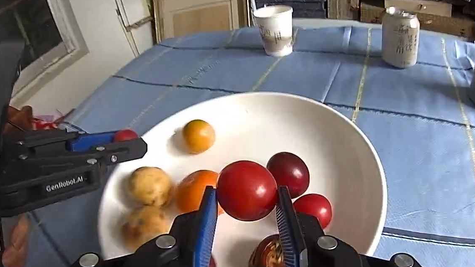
Question: Making a collage where they overlap and the real depth order is kept, which of the paper cup or the wrinkled brown fruit near (x=267, y=263) goes in front?
Answer: the wrinkled brown fruit

Question: If the photo were rotated 90 degrees clockwise, which would be further right: the wrinkled brown fruit near (x=267, y=263) or the paper cup?
Answer: the paper cup

Question: Which is nearer to bumping into the top border of the picture: the paper cup or the wrinkled brown fruit near (x=267, y=263)?
Answer: the paper cup

